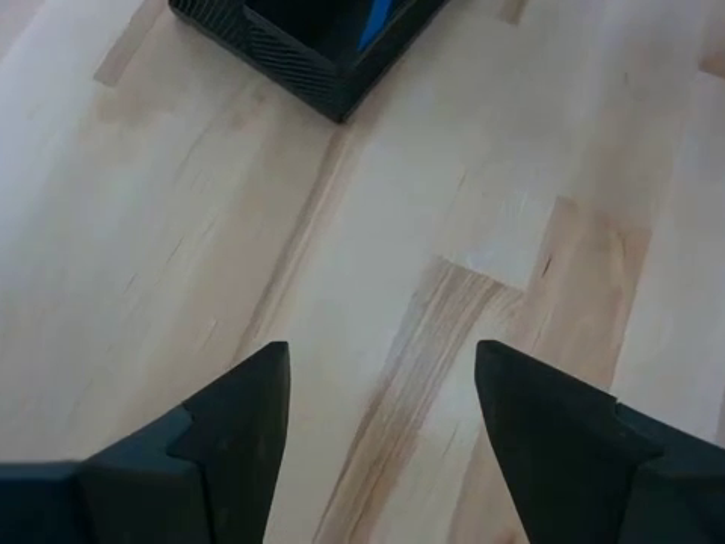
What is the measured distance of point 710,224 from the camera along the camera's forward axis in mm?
222

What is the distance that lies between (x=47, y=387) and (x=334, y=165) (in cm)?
14.9

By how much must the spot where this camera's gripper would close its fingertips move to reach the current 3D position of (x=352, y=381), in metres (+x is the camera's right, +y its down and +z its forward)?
(-0.009, 0.023, 0.084)

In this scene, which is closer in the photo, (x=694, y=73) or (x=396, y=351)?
(x=396, y=351)

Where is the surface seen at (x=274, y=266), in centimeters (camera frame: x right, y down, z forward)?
(-3.7, -0.2, 20.5)

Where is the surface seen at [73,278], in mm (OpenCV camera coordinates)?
(-121, 3, 198)

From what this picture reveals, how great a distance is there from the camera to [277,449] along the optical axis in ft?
0.30

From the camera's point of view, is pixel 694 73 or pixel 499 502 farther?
pixel 694 73

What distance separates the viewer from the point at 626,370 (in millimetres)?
202

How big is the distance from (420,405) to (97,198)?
6.42 inches

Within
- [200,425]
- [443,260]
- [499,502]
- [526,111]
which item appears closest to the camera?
[200,425]

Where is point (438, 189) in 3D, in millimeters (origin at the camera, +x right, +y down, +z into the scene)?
(33, -36, 219)

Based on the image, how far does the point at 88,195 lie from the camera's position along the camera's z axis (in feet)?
0.68

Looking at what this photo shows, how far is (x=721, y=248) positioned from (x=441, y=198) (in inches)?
4.88

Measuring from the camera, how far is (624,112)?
236 mm

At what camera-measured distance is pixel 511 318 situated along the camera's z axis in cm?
20.5

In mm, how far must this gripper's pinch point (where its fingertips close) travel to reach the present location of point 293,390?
92

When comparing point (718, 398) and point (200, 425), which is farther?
point (718, 398)

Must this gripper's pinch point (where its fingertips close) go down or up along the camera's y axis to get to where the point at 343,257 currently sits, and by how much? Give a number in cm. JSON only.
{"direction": "up", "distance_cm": 2.6}

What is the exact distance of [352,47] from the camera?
232 mm

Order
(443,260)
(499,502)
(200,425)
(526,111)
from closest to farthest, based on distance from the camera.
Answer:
(200,425) → (499,502) → (443,260) → (526,111)

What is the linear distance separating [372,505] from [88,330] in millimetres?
132

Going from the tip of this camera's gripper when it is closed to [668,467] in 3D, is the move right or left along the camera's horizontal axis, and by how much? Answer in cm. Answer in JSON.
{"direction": "right", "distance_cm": 3.0}

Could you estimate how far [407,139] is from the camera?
22.5cm

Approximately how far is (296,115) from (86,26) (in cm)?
11.5

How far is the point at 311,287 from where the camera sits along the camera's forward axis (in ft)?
0.67

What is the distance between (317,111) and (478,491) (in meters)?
0.17
